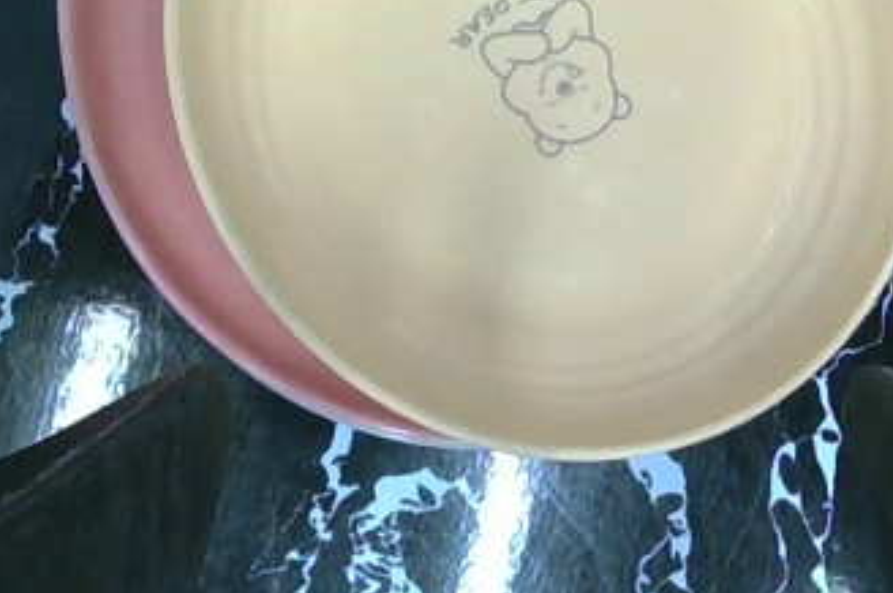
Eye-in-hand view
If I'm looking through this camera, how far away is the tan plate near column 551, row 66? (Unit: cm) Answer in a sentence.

The depth at the tan plate near column 551, row 66 is 28.2 centimeters.

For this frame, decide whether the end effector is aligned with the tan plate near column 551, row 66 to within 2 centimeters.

no

